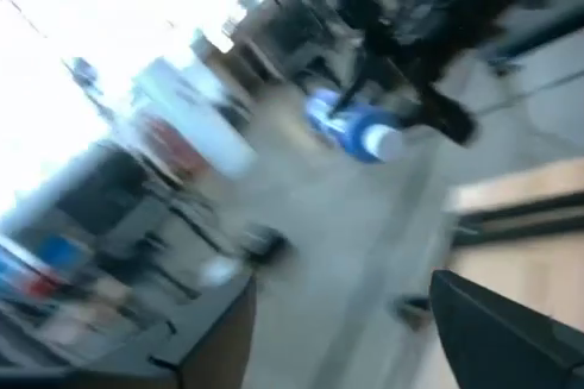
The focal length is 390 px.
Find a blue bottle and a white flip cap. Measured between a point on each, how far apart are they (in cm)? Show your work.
Blue bottle: pixel (360, 130), depth ≈ 35.4 cm
White flip cap: pixel (384, 143), depth ≈ 33.6 cm
Gap in the image plane ≈ 2.4 cm
Depth gap = 35.4 − 33.6 = 1.8 cm
Total distance = √(gap in the image plane² + depth gap²) = √(2.4² + 1.8²) = 3.0 cm
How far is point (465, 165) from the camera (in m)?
2.523
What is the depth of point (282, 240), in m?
3.403
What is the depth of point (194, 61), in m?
4.779
